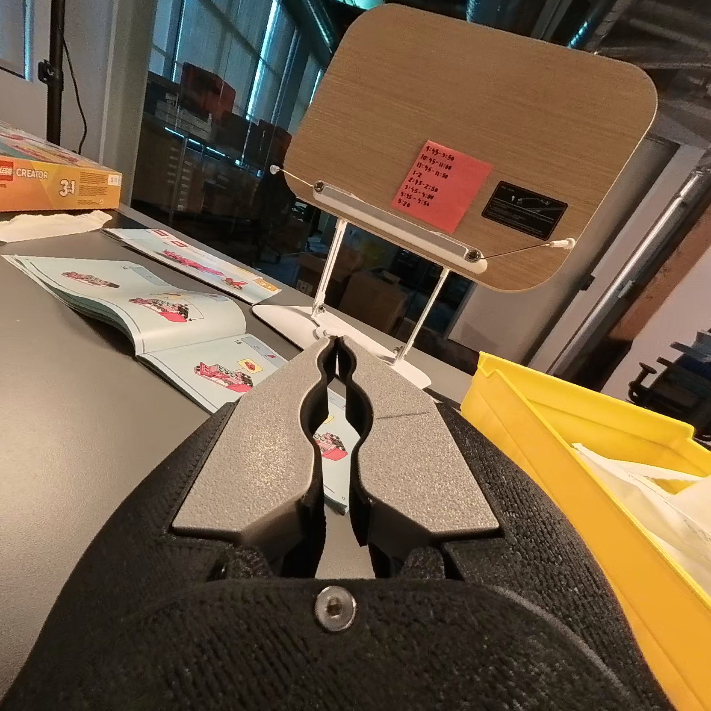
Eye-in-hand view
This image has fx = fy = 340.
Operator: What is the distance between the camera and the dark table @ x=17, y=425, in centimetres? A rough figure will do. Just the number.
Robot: 17
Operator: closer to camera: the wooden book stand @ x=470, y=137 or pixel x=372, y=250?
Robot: wooden book stand @ x=470, y=137
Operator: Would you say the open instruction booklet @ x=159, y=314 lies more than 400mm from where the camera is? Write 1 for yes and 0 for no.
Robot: 0
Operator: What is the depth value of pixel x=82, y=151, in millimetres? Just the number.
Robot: 2714
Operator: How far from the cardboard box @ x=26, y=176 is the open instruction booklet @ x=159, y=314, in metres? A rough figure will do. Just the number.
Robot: 0.30
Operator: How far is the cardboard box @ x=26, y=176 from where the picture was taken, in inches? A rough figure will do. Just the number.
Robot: 15
